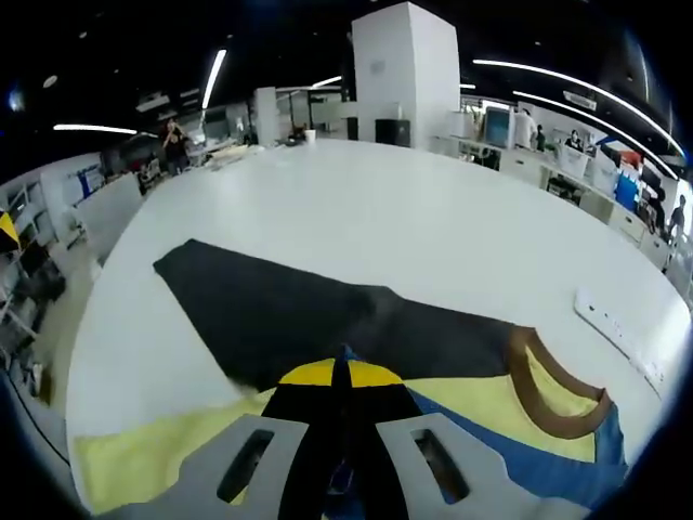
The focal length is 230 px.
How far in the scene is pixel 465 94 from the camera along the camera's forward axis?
174.90 inches

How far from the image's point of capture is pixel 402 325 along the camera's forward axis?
17.7 cm

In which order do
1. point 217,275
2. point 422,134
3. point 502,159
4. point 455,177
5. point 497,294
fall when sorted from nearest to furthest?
1. point 497,294
2. point 217,275
3. point 455,177
4. point 502,159
5. point 422,134

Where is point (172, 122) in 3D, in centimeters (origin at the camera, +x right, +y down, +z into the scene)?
(-355.6, -289.6, 313.4)

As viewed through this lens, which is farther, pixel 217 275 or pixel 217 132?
pixel 217 132

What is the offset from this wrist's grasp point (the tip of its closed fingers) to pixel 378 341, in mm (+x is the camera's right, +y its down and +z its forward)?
(16, 6, 38)

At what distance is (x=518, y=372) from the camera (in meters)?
0.122

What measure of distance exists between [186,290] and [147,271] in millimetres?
132

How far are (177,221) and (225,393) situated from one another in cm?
44.9

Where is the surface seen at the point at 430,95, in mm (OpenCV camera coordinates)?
(1029, -1942, 2031)

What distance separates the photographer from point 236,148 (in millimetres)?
1009

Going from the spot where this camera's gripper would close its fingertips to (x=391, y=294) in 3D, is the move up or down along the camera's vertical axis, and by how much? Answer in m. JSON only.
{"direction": "up", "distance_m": 0.025}

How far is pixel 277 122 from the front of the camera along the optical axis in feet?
18.404

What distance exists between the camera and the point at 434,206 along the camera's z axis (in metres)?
0.376

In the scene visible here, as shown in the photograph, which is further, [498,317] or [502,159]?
[502,159]

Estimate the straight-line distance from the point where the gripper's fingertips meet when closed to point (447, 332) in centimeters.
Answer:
8.4

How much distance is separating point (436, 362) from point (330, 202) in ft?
1.095

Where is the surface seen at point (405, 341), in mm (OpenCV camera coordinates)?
(48, 62, 164)

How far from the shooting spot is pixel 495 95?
3.840 m

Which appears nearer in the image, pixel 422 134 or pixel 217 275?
pixel 217 275

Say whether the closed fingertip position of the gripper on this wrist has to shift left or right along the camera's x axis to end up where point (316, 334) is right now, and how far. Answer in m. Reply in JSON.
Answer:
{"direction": "left", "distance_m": 0.032}

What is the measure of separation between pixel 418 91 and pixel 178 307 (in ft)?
9.152

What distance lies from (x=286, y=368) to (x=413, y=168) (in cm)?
62.6

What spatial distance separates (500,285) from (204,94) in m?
7.338

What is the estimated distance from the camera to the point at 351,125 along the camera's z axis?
3039 millimetres

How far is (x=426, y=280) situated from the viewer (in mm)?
225

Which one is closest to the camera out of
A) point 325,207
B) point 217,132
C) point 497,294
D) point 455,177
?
point 497,294
